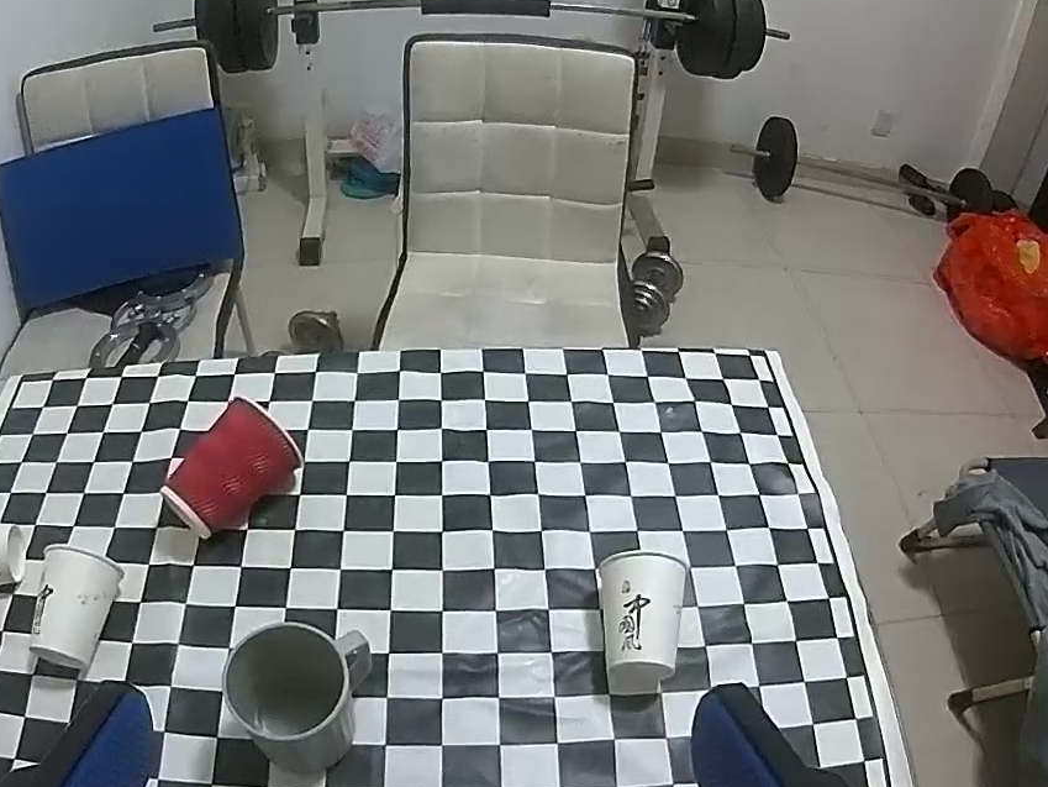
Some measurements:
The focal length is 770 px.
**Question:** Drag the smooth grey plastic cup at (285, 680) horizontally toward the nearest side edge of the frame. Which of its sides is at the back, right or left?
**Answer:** right

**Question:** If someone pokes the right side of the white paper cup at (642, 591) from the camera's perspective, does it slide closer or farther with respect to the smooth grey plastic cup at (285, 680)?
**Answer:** closer

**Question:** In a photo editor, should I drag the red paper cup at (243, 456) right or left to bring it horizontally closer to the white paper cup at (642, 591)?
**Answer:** right

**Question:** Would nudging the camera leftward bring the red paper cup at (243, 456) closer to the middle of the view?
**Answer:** yes

